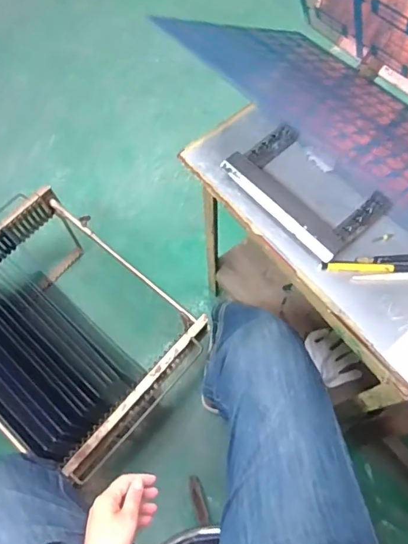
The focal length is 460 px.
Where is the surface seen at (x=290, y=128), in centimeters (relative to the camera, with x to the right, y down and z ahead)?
(12.5, -20.9, 66.2)

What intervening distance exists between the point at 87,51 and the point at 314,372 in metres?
1.270

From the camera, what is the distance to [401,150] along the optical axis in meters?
0.505

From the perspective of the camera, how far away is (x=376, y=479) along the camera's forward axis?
3.135 feet

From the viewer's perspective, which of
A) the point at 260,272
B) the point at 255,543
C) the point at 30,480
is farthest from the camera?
the point at 260,272

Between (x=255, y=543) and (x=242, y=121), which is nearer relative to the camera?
(x=255, y=543)

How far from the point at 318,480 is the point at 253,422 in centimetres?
9.5

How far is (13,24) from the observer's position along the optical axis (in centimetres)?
145.0

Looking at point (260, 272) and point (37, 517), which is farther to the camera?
point (260, 272)

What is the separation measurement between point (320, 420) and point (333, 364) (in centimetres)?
34.3

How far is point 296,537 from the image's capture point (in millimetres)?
488

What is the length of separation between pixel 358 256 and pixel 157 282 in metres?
0.616

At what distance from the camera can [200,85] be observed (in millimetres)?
1327

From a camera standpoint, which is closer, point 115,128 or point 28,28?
point 115,128

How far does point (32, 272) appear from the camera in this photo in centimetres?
109.3

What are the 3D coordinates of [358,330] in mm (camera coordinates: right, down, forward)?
(190, 72, 564)

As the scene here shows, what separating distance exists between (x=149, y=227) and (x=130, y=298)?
0.673 feet

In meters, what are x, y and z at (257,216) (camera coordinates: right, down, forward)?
(0.073, -0.077, 0.627)

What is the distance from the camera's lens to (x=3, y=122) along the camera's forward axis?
1.301 m

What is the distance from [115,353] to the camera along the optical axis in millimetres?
1040

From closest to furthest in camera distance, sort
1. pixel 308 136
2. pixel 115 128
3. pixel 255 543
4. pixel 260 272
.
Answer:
pixel 255 543
pixel 308 136
pixel 260 272
pixel 115 128

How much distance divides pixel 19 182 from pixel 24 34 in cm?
55.3

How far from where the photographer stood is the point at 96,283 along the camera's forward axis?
1128 mm
